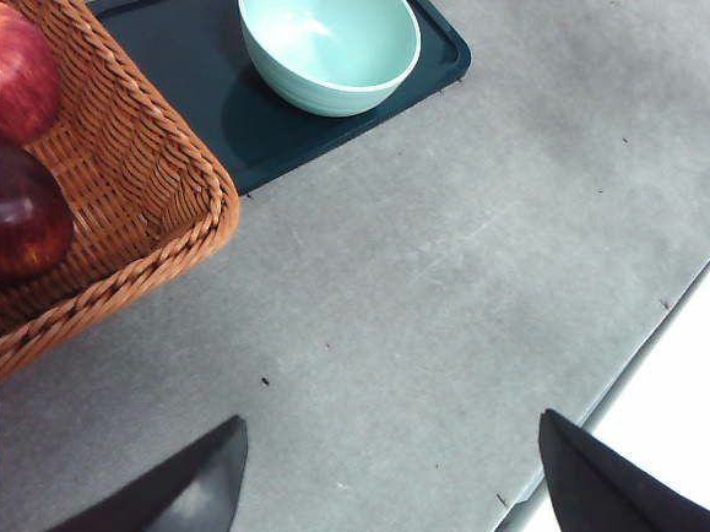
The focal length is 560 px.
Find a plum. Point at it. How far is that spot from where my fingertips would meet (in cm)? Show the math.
Where the fingertips would meet: at (400, 428), depth ≈ 12.3 cm
Plum: at (25, 215), depth ≈ 24.8 cm
Ahead = object depth − fingertip depth = 24.8 − 12.3 = 12.5 cm
Right of the fingertips ≈ -16.5 cm
Down from the fingertips ≈ -6.5 cm
Straight-line distance = √(ahead² + right² + down²) = √(12.5² + (-16.5)² + (-6.5)²) = 21.7 cm
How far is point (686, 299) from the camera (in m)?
0.46
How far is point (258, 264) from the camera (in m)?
0.34
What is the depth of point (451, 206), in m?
0.41
